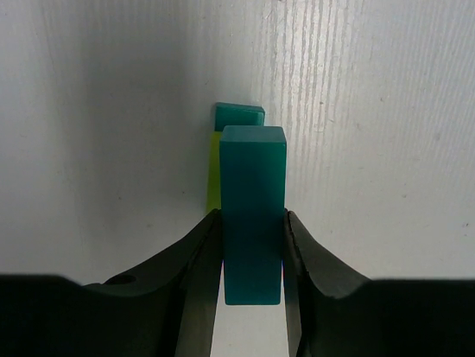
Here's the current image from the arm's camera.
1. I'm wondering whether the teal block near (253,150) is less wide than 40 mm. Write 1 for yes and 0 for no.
1
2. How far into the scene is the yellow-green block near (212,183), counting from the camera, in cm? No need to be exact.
17 cm
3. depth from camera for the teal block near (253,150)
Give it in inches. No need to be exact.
5 in
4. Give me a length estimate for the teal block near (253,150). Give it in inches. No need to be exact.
3 in
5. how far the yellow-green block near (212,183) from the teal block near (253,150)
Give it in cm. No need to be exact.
6 cm
